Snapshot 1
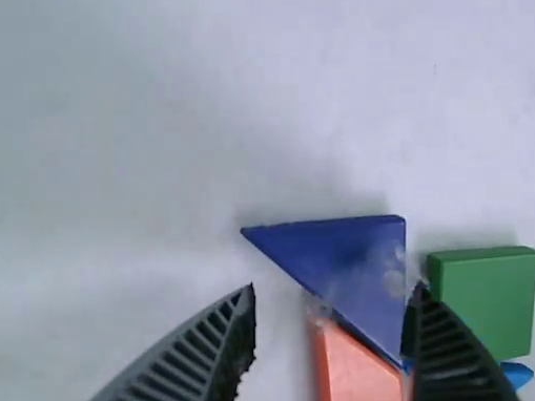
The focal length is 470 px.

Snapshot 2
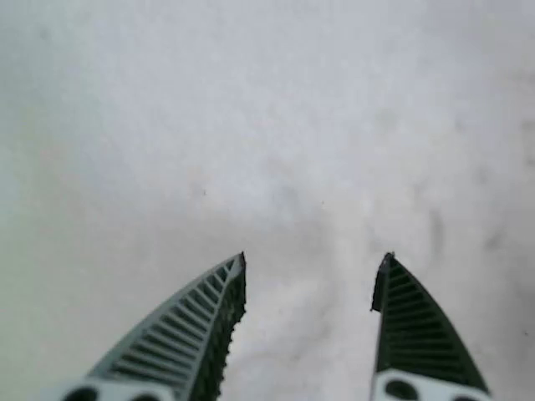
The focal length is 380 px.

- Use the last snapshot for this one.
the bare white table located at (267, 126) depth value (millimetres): 144
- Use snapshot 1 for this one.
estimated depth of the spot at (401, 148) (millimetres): 146
